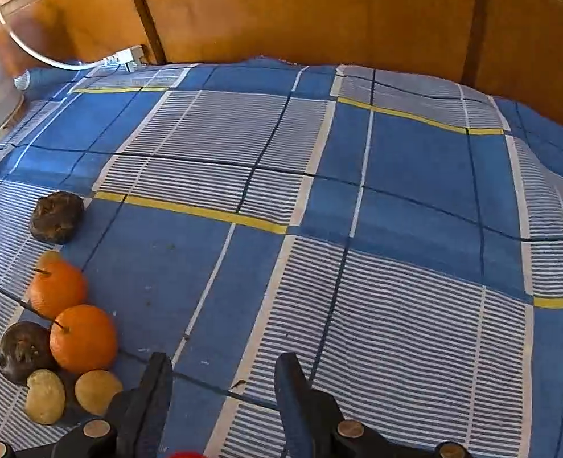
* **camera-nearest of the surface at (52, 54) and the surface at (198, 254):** The surface at (198, 254).
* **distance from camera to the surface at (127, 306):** 20 centimetres.
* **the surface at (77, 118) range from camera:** 34 centimetres.
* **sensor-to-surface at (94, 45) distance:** 41 centimetres.
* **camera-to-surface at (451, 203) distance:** 24 centimetres.
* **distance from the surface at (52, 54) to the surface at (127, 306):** 48 centimetres.
